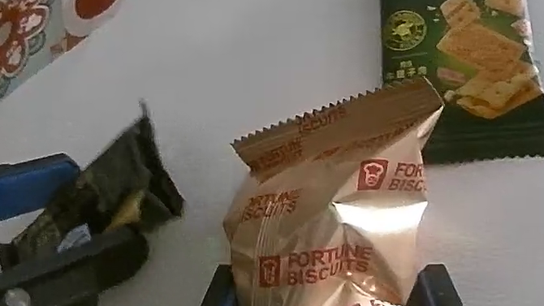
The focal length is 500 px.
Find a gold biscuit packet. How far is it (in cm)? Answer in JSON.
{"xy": [321, 223], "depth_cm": 10.2}
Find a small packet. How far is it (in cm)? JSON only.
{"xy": [455, 25], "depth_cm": 14.1}
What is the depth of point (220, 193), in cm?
15.4
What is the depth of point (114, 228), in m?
0.136
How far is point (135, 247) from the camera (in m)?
0.138
